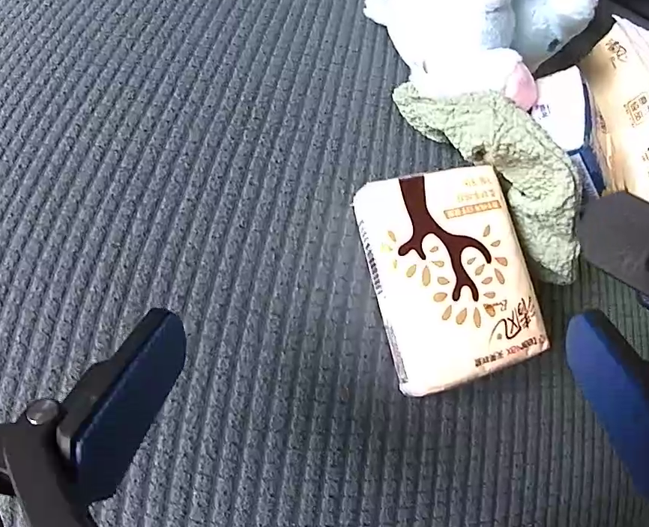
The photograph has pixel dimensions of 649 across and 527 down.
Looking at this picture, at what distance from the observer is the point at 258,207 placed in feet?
0.554

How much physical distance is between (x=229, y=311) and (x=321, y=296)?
3.3cm

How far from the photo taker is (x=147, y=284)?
14.8cm

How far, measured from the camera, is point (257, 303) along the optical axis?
159 mm

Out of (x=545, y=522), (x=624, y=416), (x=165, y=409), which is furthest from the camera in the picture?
(x=545, y=522)

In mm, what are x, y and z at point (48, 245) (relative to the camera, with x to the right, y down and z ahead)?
(-97, -2, 140)

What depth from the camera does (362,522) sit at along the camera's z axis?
14.4cm

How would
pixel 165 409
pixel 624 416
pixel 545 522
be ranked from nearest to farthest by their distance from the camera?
pixel 624 416 < pixel 165 409 < pixel 545 522

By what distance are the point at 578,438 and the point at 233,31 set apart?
245mm

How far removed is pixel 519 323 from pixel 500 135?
0.067 m

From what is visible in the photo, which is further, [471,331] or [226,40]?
[226,40]

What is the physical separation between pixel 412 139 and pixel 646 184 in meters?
0.147

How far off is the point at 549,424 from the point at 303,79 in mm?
187

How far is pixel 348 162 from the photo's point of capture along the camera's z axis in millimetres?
186

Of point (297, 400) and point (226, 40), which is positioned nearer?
point (297, 400)

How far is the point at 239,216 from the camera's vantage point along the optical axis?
165 mm

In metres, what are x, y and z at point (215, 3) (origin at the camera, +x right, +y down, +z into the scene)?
(-0.056, -0.121, 0.190)

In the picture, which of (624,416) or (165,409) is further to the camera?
(165,409)

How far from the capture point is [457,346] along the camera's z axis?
0.147 m

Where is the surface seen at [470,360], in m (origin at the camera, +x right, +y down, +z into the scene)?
(0.048, 0.034, 0.147)

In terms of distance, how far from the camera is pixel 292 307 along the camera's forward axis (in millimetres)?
162

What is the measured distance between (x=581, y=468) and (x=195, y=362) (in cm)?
17.1

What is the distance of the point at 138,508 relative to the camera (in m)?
0.125
